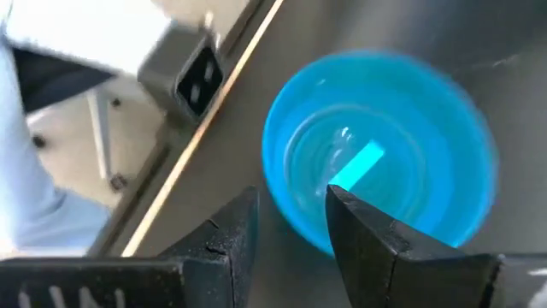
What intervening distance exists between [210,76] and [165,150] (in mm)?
60

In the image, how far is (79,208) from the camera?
54.4 centimetres

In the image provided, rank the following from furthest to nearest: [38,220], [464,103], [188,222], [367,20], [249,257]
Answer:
[38,220]
[367,20]
[188,222]
[464,103]
[249,257]

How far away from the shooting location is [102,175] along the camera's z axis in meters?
0.887

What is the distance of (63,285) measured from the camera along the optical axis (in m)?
0.034

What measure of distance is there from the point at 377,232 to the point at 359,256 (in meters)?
0.012

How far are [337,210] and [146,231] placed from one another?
0.447 ft

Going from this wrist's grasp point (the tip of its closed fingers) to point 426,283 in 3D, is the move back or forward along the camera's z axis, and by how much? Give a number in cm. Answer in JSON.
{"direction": "back", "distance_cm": 5.8}

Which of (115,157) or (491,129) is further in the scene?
(115,157)

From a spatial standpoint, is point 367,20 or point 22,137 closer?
point 367,20

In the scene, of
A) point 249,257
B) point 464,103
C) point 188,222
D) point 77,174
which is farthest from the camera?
point 77,174

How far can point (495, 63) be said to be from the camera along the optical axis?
218mm

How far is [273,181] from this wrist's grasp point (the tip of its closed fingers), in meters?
0.038

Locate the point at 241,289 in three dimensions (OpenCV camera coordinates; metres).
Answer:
(-0.008, 0.035, 0.072)

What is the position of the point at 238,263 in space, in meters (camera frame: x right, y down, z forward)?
(-0.008, 0.026, 0.066)

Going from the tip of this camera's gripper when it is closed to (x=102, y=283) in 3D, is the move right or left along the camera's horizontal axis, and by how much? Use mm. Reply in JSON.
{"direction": "left", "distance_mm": 32}

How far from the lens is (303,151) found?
0.622 ft

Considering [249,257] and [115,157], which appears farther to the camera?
[115,157]

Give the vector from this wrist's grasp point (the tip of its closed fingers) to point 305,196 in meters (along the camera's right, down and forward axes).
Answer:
(0.011, 0.008, 0.070)

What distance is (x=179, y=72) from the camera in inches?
6.16

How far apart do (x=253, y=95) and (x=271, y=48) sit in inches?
1.82

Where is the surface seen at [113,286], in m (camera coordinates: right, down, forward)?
(-0.020, 0.016, 0.034)

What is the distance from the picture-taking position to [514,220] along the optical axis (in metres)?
0.176

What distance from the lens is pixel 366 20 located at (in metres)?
0.235

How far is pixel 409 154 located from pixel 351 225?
12.6cm

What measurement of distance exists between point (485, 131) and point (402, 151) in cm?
6.7

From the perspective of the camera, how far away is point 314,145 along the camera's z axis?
19.2cm
